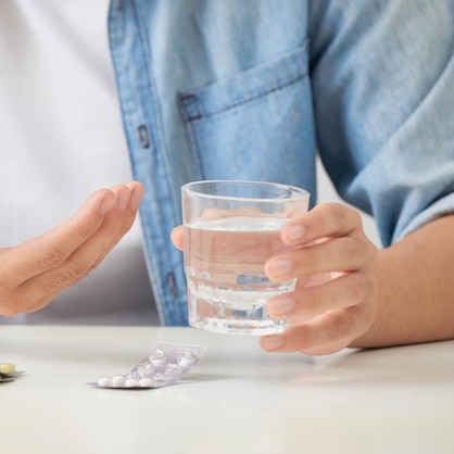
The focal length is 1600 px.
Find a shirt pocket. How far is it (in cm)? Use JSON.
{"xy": [255, 124], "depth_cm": 145.3}
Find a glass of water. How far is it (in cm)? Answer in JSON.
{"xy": [236, 252], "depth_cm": 99.6}
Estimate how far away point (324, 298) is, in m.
1.034
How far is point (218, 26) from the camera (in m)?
1.456
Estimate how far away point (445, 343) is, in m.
1.218
